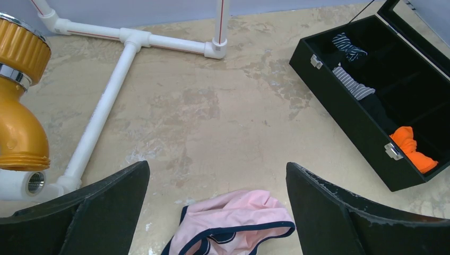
Input: In the direction the gripper is pointing, how far off is the grey-striped cloth at pixel <358, 90>? Round it.
Output: 11 inches
Input: sideways offset the orange cloth at pixel <402, 135> vs gripper
Round it.
Output: 13 inches to the right
Input: In a straight line, how far is the small silver latch at pixel <394, 154> from the fingertips? Round it.
Output: 15 inches
Input: How far is it, along the gripper's heading, from the fingertips to the orange cloth at pixel <402, 135>? Round it.
Output: 8 inches
Input: left or right to line up w/ the grey-striped cloth at pixel <358, 90>?
Output: right
